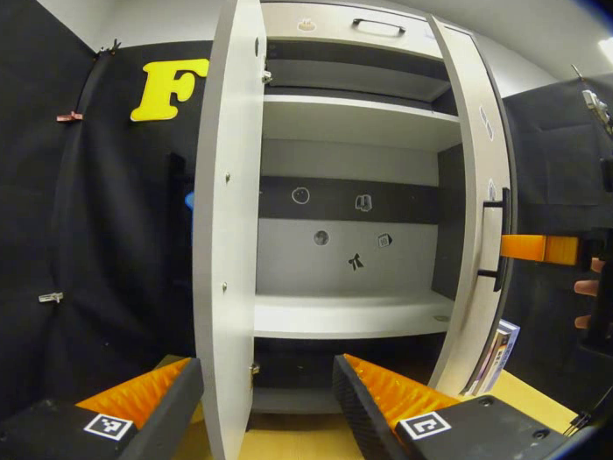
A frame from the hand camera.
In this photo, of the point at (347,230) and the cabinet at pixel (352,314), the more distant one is the point at (347,230).
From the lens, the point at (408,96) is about 69.0 cm away.
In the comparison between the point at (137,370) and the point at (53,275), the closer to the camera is the point at (53,275).
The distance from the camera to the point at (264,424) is 51.7 cm.
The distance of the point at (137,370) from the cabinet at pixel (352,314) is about 88.5 cm.
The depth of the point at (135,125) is 77.3 cm.
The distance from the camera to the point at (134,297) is 80.8 cm.
